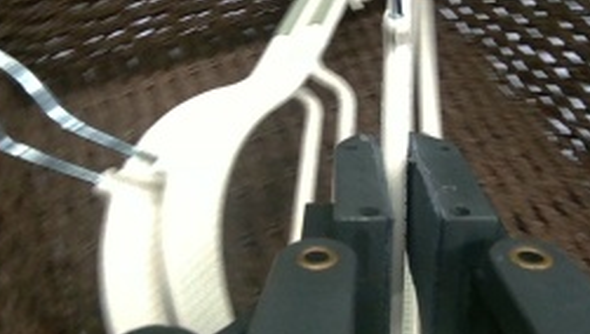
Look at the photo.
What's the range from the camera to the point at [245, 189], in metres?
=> 0.251
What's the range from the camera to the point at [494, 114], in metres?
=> 0.278
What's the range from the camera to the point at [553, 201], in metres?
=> 0.247
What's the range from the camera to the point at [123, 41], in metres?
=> 0.280
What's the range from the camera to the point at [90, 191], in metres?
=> 0.246
